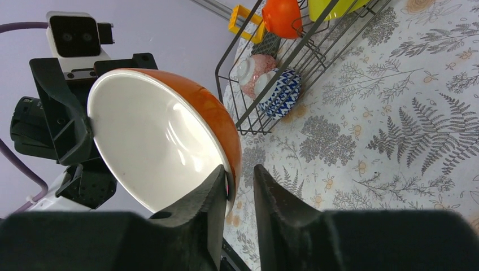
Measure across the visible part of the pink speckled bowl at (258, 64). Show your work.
Physical size ≈ 10.0 cm
Opposite edges: (241, 90), (264, 54)
Apparent size = √((264 − 241)² + (90 − 54)²) = 43 px
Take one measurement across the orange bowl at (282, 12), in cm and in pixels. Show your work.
Physical size ≈ 7.7 cm
Opposite edges: (263, 19), (301, 19)
Apparent size = 301 − 263 = 38 px
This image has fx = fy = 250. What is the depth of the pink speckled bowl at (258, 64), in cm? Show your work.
Distance from the camera = focal length × physical size ÷ apparent size = 250 × 10.0 ÷ 43 = 58.1 cm
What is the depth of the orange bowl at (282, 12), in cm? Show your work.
Distance from the camera = focal length × physical size ÷ apparent size = 250 × 7.7 ÷ 38 = 50.7 cm
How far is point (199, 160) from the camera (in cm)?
19.0
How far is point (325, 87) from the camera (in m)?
0.461
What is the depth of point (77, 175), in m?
0.332
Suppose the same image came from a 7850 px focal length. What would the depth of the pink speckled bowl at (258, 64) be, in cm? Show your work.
Distance from the camera = focal length × physical size ÷ apparent size = 7850 × 10.0 ÷ 43 = 1825.6 cm
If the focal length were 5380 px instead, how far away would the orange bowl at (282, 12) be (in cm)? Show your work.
Distance from the camera = focal length × physical size ÷ apparent size = 5380 × 7.7 ÷ 38 = 1090.2 cm
